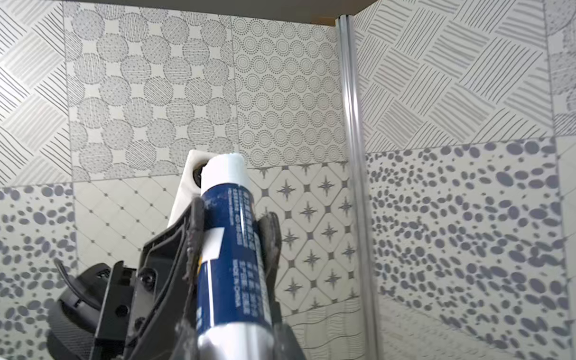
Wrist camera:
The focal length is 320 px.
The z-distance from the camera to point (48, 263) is 53.8 centimeters.
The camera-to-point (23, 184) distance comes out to 51.6 centimeters.
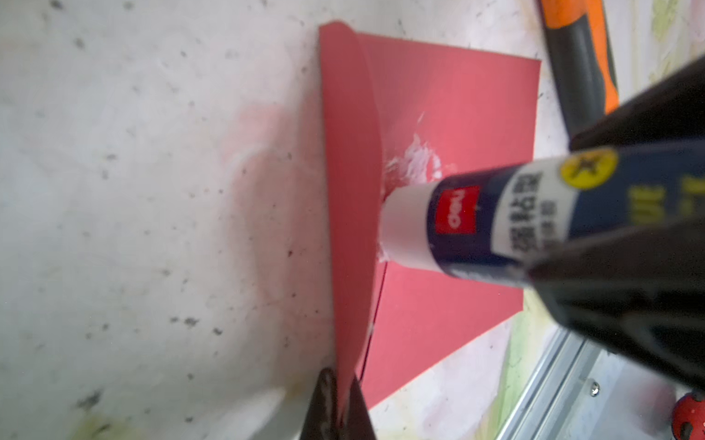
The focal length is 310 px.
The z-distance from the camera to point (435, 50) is 10.0 centimeters.
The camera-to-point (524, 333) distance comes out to 17.5 centimeters.
